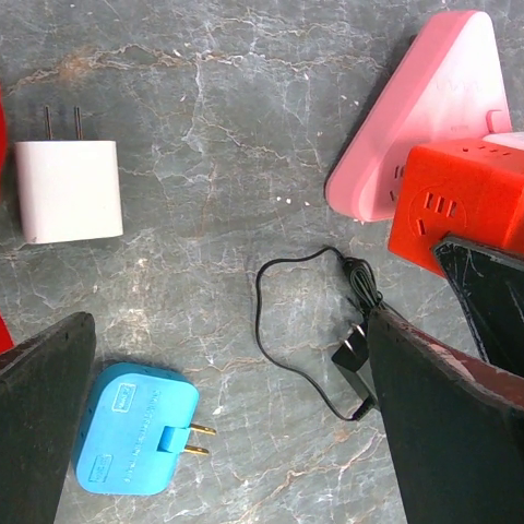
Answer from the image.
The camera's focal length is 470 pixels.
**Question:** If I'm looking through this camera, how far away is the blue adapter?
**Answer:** 240 mm

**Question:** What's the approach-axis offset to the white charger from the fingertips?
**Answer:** 69 mm

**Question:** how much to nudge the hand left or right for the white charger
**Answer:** 67 mm to the left

